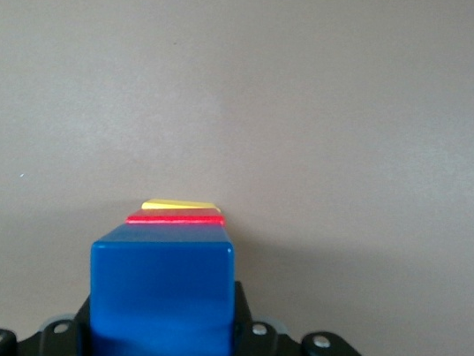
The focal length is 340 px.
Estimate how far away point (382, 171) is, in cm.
26.7
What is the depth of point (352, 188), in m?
0.266
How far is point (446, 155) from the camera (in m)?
0.267
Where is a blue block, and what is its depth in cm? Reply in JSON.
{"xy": [161, 279], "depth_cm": 11.6}
